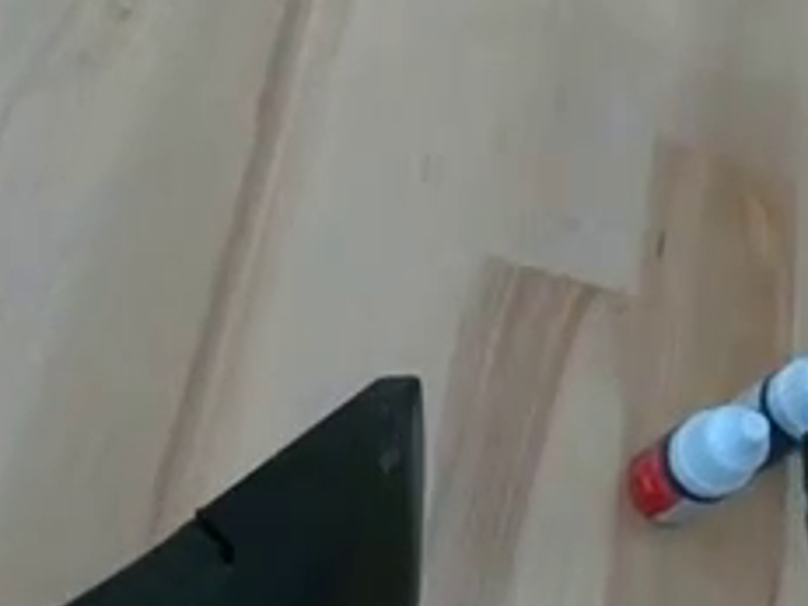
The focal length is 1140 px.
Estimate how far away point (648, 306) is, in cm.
28.6
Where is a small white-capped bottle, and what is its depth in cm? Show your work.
Position in the image: (697, 467)
Endpoints: (680, 424), (719, 498)
Size in pixels = sqrt((719 - 680)**2 + (498 - 424)**2) = 84 px
Actual size ~ 1.7 cm
Distance from the camera = focal length * actual size / size in pixels = 1140 * 1.7 / 84 = 23.1 cm
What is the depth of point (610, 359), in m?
0.28
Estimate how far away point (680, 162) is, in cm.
30.8
